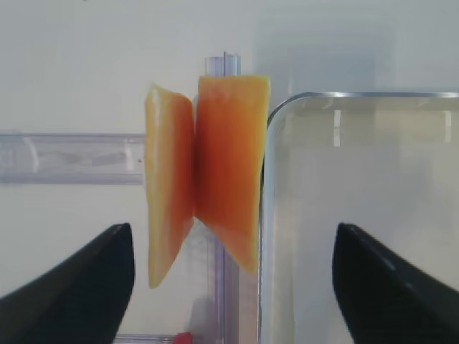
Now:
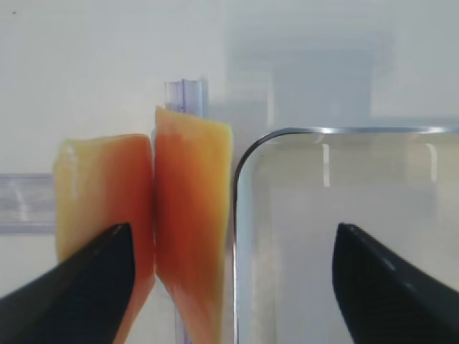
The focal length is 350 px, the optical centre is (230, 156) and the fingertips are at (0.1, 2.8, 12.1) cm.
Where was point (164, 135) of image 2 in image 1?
[208, 98]
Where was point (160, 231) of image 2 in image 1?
[200, 180]
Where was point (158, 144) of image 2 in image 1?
[201, 108]
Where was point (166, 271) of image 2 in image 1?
[206, 213]
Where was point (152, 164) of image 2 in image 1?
[194, 126]
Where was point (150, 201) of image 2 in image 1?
[192, 154]
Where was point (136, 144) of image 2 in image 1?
[186, 105]
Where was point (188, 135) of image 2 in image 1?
[231, 92]
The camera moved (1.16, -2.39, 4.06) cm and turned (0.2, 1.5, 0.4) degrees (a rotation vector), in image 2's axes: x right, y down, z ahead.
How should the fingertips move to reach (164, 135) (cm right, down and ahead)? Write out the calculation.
Same point in image 1: (208, 98)
Lens distortion: small
With the camera's turn undone = (208, 98) rotated by (-0.2, -1.5, -0.4) degrees = (198, 99)
Parallax in y = 99 - 135 = -36 px
Pixels from centre = 99 - 156 = -57 px
Depth = (focal length * move down - pixels from centre * move ahead) / parallax = (350 * (-2.39) - (-57) * 4.06) / (-36) = (-836.5 - (-231.42)) / (-36) = -605.08 / (-36) = 16.8 cm
Right of the camera = (x - centre x) * depth / focal length = (164 - 230) * 16.8 / 350 = -3.2 cm
Down from the camera = (y - centre y) * depth / focal length = (135 - 156) * 16.8 / 350 = -1.0 cm
Offset = (right, down, depth) - fingertips = (-3.2, -1.0, 16.8) - (0.1, 2.8, 12.1) = (-3.3, -3.8, 4.7) cm
Between the fingers? no
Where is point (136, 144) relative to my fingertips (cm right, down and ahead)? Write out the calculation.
Same point in image 1: (186, 105)
Lens distortion: small
With the camera's turn undone = (186, 105) rotated by (-0.2, -1.5, -0.4) degrees = (176, 106)
Parallax in x = 176 - 136 = 40 px
Pixels from centre = 176 - 230 = -54 px
Depth = (focal length * move right - pixels from centre * move ahead) / parallax = (350 * 1.16 - (-54) * 4.06) / 40 = (406 - (-219.24)) / 40 = 625.24 / 40 = 15.6 cm
Right of the camera = (x - centre x) * depth / focal length = (136 - 230) * 15.6 / 350 = -4.2 cm
Down from the camera = (y - centre y) * depth / focal length = (144 - 156) * 15.6 / 350 = -0.5 cm
Offset = (right, down, depth) - fingertips = (-4.2, -0.5, 15.6) - (0.1, 2.8, 12.1) = (-4.3, -3.3, 3.5) cm
Between the fingers? no
